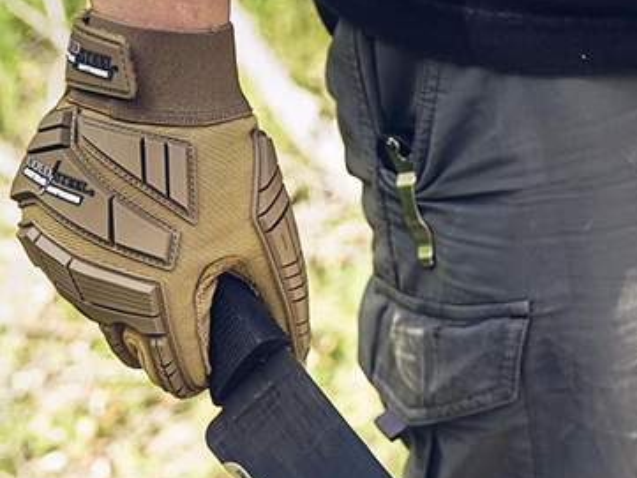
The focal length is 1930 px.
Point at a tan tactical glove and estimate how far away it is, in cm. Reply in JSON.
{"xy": [159, 198], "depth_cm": 90.2}
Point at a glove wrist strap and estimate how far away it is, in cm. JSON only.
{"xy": [154, 73], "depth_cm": 89.7}
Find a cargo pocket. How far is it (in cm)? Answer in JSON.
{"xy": [466, 436], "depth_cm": 97.4}
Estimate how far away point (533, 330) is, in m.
0.944
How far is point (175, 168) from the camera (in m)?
0.900
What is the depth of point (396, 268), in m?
0.984
